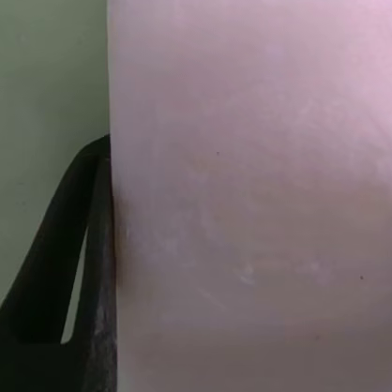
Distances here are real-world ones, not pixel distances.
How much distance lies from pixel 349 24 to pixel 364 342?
53 mm

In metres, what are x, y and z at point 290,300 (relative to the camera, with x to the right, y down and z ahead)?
(0.016, 0.017, 0.102)

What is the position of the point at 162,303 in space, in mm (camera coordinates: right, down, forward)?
(-5, 18, 104)

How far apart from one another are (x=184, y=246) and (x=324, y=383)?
35 millimetres

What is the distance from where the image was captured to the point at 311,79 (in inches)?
3.71

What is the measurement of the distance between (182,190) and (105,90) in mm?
41

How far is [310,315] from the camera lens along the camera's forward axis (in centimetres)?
10.3

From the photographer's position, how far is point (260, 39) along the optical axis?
0.093 m

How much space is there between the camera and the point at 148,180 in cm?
9.9

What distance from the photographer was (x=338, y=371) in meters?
0.105

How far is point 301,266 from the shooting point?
0.330 ft

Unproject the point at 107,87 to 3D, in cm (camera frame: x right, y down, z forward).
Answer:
(-1.9, -2.3, 12.9)

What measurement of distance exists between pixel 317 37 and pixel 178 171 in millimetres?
31

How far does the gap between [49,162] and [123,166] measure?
36mm

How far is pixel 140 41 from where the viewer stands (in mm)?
95

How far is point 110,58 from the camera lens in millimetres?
100

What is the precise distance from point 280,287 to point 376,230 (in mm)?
19

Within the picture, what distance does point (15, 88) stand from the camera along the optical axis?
0.128 m
